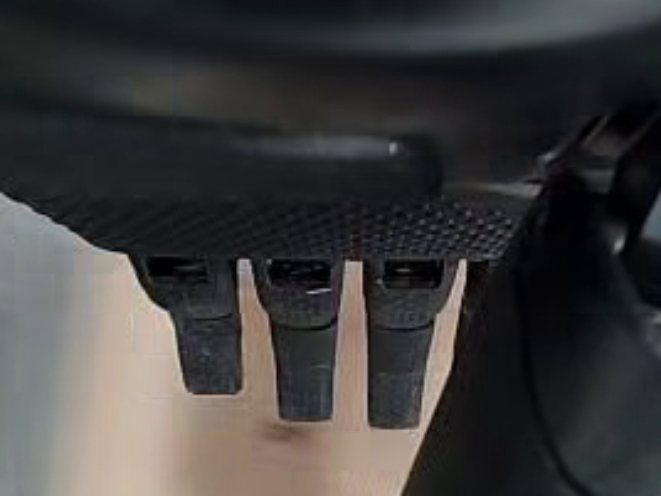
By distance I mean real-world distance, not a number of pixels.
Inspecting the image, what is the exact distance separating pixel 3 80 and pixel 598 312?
0.146 ft

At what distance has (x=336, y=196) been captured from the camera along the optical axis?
2.63 inches

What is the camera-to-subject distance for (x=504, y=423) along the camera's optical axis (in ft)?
0.192

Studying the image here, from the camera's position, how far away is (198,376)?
180 millimetres

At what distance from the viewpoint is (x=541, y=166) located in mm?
63

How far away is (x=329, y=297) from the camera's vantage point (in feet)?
0.489

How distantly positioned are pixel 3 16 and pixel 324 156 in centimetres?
2.3

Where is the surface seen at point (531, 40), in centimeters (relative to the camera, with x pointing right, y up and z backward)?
(1.3, 1.3, -4.9)

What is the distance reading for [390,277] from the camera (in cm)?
12.7

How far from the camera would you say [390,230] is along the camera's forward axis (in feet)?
0.310

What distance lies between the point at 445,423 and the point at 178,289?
0.084 metres

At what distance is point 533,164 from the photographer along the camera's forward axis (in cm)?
6.2

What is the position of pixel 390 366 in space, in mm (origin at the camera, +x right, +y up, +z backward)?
(14, -27, -169)

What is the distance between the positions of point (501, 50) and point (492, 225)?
4.4 centimetres

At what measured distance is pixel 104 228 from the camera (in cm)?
9.9

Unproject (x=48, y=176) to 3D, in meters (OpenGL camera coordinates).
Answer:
(-0.024, 0.006, -0.066)
